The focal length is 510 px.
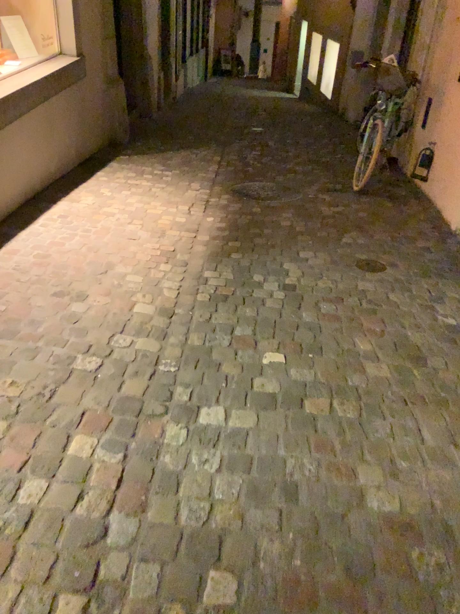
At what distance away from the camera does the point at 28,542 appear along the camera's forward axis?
1345mm

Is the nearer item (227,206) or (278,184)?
(227,206)

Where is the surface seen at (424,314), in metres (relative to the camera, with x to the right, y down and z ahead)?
(1.00, 0.07, 2.62)

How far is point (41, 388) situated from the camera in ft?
6.19

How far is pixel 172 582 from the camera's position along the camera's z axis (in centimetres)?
128

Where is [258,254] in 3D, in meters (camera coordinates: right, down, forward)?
(0.19, -0.29, 3.25)

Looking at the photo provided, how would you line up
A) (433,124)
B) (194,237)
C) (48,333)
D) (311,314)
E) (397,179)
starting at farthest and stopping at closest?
(397,179) → (433,124) → (194,237) → (311,314) → (48,333)

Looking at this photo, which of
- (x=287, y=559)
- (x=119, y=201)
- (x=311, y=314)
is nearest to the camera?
(x=287, y=559)

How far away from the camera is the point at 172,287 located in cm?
275

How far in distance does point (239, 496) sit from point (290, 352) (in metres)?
0.84

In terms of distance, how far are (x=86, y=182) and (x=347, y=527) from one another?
360cm

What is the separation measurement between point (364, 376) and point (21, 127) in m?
2.80

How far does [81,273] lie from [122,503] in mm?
1550

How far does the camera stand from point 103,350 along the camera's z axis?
2.16 metres

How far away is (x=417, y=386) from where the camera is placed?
6.83ft

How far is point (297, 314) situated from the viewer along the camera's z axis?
2574mm

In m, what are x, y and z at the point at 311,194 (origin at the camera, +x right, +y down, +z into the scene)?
(0.73, -0.93, 4.49)

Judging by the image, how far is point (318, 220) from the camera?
3.88 meters

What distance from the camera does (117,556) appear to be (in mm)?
1344

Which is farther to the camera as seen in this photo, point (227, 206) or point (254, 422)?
point (227, 206)

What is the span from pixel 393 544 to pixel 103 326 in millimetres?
1483

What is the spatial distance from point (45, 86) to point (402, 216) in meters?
2.85

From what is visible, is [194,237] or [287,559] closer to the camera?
[287,559]
